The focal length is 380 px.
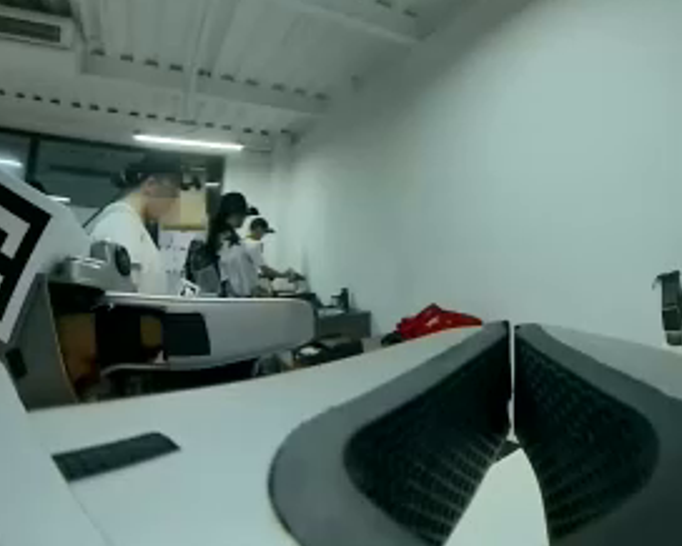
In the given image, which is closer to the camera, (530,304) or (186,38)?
(530,304)

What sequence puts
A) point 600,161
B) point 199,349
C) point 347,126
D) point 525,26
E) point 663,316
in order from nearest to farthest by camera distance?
1. point 199,349
2. point 663,316
3. point 600,161
4. point 525,26
5. point 347,126

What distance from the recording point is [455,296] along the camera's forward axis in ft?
7.359

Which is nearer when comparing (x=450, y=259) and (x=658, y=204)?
(x=658, y=204)

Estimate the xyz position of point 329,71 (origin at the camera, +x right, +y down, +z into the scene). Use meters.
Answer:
(-0.215, -1.832, 3.357)

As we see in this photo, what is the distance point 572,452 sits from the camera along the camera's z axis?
8.1cm

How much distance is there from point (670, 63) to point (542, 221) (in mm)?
920

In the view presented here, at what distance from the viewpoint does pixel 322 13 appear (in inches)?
86.15

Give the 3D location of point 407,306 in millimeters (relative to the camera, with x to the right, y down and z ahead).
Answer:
(446, 241, 2731)

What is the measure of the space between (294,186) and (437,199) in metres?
2.897

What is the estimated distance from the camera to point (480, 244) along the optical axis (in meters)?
1.998

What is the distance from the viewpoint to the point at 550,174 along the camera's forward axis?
149.5 centimetres

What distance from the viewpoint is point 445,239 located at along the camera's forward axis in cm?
227.3

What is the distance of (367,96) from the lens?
3.119 metres

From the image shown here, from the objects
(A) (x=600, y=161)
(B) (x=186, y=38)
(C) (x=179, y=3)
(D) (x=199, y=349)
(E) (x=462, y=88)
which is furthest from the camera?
(B) (x=186, y=38)

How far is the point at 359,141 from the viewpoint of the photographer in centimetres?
325.9

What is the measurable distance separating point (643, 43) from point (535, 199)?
0.880 m

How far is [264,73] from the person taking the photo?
11.542ft

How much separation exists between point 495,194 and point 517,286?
0.499 m

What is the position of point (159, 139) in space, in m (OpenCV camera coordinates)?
(-2.113, -1.338, 4.310)

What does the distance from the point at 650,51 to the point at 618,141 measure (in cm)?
40.7

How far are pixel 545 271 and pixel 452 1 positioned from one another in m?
1.879

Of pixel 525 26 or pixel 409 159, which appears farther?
pixel 409 159
